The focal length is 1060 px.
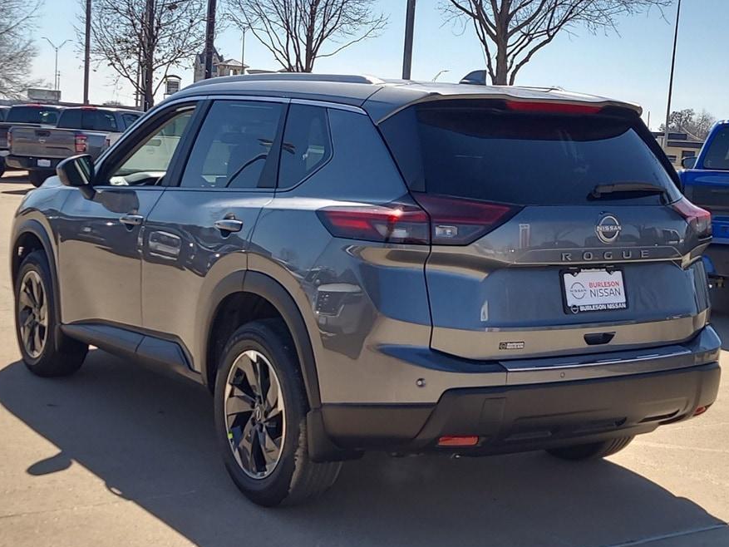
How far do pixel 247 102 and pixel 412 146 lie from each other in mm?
1314

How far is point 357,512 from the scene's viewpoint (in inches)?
178

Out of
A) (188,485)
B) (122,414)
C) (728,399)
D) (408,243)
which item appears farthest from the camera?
(728,399)

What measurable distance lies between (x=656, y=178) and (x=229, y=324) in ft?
6.56

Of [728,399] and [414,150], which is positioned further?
[728,399]

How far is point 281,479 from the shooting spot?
4.31m

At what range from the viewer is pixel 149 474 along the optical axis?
15.9 feet

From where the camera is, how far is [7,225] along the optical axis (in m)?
15.2

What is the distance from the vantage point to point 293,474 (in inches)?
168

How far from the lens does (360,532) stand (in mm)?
4310

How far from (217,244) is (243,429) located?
32.5 inches

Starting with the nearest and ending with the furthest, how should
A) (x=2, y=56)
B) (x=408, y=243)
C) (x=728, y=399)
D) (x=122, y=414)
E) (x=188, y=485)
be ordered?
(x=408, y=243) → (x=188, y=485) → (x=122, y=414) → (x=728, y=399) → (x=2, y=56)

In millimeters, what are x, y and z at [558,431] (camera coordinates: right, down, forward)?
(746, 607, 4072)

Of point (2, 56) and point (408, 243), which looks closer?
point (408, 243)

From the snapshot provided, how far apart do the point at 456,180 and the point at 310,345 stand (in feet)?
2.79

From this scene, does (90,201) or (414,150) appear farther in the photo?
(90,201)

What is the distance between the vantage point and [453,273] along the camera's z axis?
390 cm

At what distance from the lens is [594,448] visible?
17.5 feet

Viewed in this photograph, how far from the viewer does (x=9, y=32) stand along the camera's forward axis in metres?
46.1

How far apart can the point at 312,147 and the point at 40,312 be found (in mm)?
2656

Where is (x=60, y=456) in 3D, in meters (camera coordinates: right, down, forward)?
(-1.45, 0.87, 5.03)

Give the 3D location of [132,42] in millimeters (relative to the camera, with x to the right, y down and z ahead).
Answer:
(-7880, -7836, 36070)

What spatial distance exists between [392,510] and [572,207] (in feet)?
5.01
